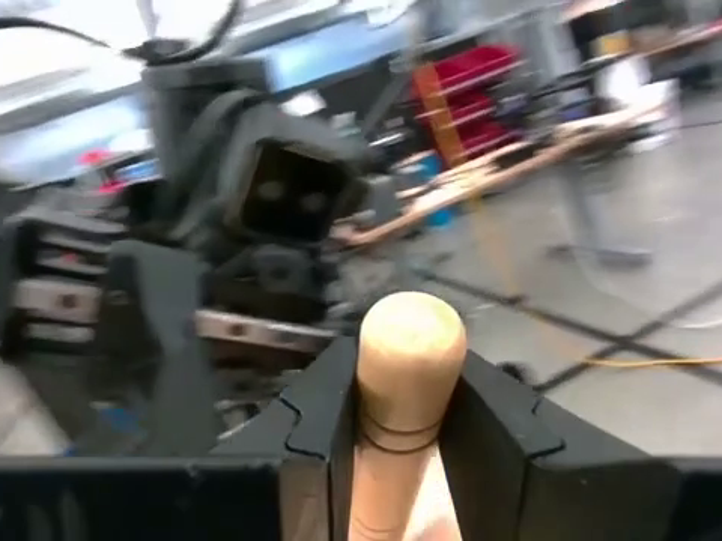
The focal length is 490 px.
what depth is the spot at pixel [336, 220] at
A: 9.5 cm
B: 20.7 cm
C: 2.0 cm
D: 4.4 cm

B

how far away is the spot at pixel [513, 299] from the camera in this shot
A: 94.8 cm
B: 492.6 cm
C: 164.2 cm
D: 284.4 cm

D

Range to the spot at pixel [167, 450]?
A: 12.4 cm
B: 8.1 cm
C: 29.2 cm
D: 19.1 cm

A

